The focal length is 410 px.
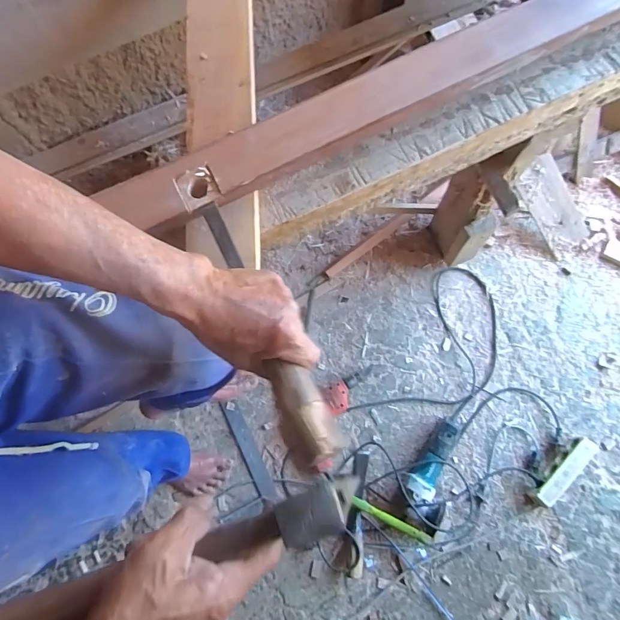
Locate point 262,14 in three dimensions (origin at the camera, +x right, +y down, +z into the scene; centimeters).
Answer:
(-11.9, -74.5, 104.1)

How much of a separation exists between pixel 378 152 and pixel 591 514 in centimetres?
103.6

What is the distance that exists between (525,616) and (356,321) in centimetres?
79.1

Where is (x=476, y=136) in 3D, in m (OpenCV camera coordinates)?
(0.204, -0.212, 0.505)

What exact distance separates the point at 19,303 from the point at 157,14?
1.870ft

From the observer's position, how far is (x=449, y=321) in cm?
114.2

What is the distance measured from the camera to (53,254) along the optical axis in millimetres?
291

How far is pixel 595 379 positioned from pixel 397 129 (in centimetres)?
95.7

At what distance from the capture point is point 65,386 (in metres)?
0.404

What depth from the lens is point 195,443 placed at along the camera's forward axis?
107.5cm

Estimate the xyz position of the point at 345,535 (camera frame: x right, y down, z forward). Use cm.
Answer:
(8.7, 54.8, 100.2)

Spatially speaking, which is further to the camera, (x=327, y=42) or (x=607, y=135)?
(x=607, y=135)

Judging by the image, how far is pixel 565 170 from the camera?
1.190 meters

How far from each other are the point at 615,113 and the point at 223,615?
1446 mm

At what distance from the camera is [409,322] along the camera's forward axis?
1141 mm

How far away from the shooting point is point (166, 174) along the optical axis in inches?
17.42

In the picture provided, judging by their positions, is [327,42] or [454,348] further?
[454,348]

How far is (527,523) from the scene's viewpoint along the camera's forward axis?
1000mm

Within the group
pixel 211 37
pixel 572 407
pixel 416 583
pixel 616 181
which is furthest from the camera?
pixel 616 181

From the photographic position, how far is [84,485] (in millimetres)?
544

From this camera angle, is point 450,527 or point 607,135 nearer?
point 450,527

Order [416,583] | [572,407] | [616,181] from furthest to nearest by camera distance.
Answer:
[616,181], [572,407], [416,583]

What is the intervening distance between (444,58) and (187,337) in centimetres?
41.5
